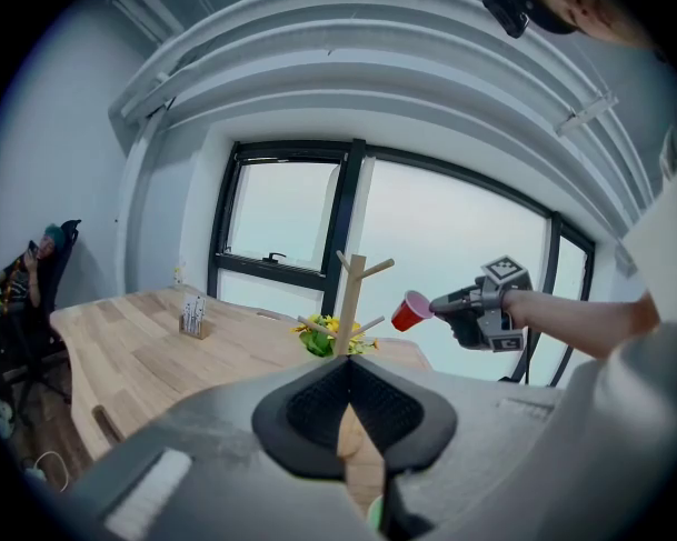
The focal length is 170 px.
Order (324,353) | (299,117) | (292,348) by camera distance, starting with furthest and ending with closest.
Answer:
1. (299,117)
2. (292,348)
3. (324,353)

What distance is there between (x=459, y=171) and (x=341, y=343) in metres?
1.221

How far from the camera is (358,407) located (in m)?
0.092

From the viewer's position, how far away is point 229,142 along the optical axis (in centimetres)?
92.9

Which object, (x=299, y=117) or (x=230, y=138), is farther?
(x=230, y=138)

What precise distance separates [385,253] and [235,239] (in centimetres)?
108.1

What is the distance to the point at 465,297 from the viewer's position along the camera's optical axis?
0.260 metres

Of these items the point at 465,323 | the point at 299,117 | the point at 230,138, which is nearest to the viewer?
the point at 465,323

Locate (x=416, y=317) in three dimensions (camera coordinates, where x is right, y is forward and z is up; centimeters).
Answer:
(15.0, 30.0, -9.1)

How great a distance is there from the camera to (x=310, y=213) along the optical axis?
103.4cm

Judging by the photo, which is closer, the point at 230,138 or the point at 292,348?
the point at 292,348

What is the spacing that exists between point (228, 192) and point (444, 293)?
1.649 metres

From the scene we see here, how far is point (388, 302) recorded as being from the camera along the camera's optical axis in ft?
3.349

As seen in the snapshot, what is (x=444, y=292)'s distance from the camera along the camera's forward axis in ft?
3.152

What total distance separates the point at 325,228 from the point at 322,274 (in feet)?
0.961

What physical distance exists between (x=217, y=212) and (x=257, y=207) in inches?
11.96

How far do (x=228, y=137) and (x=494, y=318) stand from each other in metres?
1.626

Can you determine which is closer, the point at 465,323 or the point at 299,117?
the point at 465,323

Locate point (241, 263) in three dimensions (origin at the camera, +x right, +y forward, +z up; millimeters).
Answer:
(-672, 1077, 46)

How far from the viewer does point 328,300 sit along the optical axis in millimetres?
964

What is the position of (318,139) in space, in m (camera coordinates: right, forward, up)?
(-0.135, 0.931, 0.860)

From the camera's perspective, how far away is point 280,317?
0.751 m

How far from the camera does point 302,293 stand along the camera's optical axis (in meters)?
1.049
